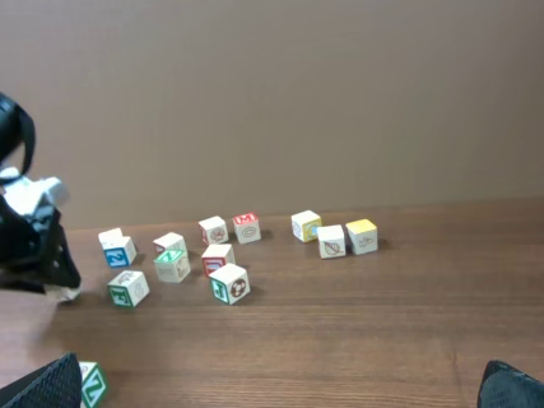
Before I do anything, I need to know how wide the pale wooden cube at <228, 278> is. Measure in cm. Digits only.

4.3

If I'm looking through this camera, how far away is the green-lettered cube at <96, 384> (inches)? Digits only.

13.3

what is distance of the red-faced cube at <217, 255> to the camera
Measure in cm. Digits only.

48.9

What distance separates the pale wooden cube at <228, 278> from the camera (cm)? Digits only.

44.2

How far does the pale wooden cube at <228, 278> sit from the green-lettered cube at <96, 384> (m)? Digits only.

0.160

